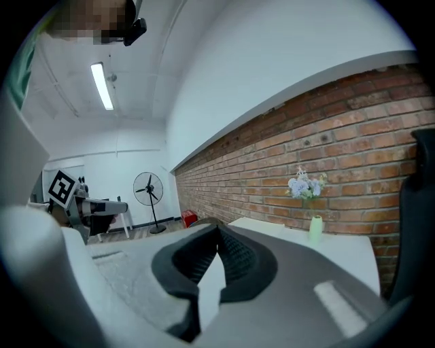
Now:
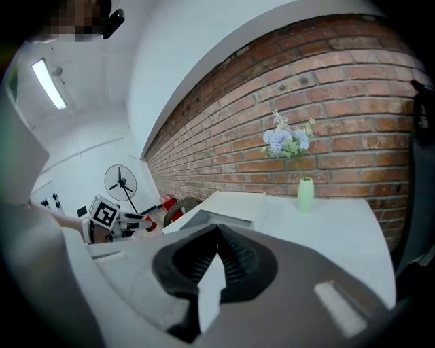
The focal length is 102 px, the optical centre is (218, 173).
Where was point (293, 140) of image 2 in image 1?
[309, 188]
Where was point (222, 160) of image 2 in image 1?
[251, 191]
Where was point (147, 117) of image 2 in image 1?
[189, 141]
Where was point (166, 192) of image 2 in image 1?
[188, 207]
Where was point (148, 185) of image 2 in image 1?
[171, 197]
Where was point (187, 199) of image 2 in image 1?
[210, 219]
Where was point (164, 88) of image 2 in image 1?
[210, 123]
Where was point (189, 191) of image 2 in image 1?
[213, 211]
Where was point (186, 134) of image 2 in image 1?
[222, 164]
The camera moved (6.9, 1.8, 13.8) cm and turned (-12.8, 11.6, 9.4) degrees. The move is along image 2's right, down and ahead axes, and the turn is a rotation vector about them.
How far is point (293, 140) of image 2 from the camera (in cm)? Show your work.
In image 1: (309, 188)
Lens distortion: too large to triangulate
Depth by eye ≈ 23.5 cm
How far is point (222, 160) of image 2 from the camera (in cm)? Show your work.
In image 1: (251, 191)
Lens distortion: small
With the camera's turn undone = (251, 191) rotated by (12.8, -11.6, -9.4) degrees = (230, 164)
Parallax in x = 230 - 222 = 8 px, too small to triangulate
Depth by eye ≈ 60.9 cm
